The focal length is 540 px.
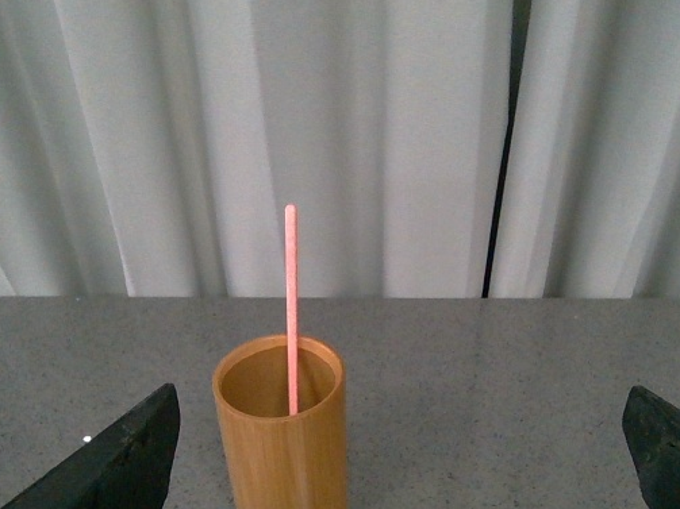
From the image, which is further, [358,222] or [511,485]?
[358,222]

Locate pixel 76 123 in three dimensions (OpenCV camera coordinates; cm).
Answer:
(-29.5, -14.6, 60.9)

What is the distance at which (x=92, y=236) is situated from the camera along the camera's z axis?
0.689 metres

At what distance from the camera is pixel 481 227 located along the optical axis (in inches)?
24.14

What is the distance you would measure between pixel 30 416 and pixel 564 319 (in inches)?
21.78

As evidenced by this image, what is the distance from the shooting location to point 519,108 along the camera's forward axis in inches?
21.81

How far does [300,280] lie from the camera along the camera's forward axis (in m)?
0.646

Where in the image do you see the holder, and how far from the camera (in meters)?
[281,467], 0.311 meters

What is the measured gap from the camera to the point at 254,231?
61.3 centimetres

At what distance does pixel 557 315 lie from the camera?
1.994 ft

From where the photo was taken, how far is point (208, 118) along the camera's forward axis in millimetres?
568

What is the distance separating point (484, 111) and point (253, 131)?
0.760 ft

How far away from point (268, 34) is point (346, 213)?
0.701ft

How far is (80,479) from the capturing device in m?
0.072

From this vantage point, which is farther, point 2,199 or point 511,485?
point 2,199

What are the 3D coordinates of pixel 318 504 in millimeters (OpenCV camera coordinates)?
(-14, 161, 338)

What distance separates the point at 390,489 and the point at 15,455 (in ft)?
1.019

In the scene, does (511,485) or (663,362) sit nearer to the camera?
(511,485)

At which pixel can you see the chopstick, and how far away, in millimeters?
(289,305), 354 millimeters
